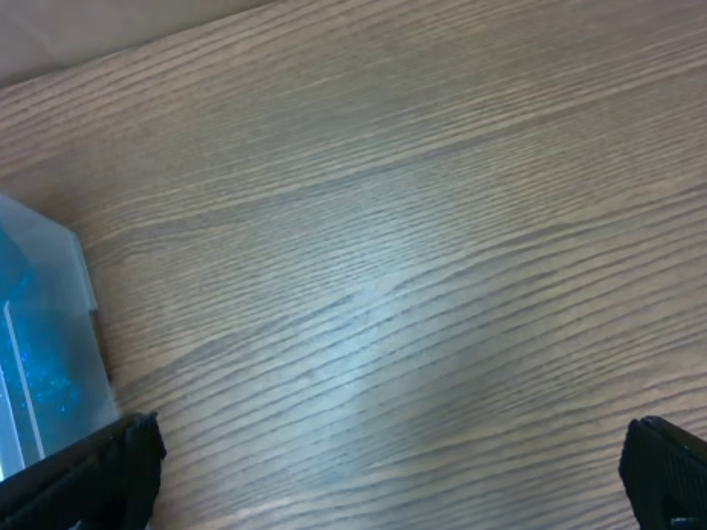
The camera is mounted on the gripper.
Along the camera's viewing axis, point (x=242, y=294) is 378 mm out.
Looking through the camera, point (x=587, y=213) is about 361 mm away.
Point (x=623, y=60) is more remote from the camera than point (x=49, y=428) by 79 mm.
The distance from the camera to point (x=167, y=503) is 358 mm.
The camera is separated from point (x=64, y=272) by 374 mm.
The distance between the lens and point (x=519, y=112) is 379 mm.
